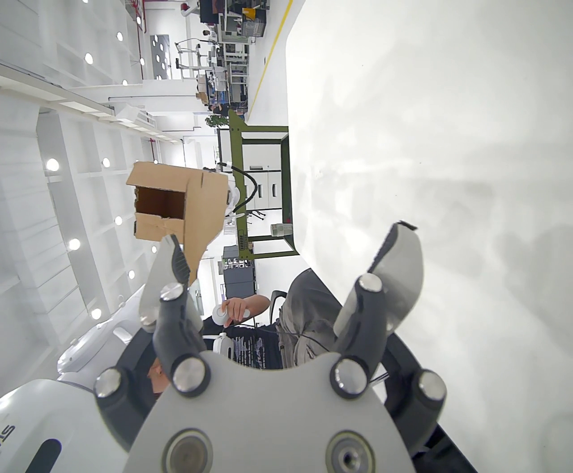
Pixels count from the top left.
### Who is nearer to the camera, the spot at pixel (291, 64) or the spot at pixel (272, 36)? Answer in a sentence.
Measured from the camera, the closer of the spot at pixel (291, 64) and the spot at pixel (272, 36) is the spot at pixel (291, 64).

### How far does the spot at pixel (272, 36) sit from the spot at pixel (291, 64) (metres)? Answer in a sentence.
From the spot at pixel (291, 64) to the spot at pixel (272, 36) it is 3.56 m.

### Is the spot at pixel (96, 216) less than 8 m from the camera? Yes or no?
Yes.

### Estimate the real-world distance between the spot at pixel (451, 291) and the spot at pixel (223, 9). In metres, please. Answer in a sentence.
The Euclidean distance from the spot at pixel (451, 291) to the spot at pixel (223, 9) measures 4.93 m.

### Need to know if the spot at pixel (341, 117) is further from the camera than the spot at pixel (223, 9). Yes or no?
No.

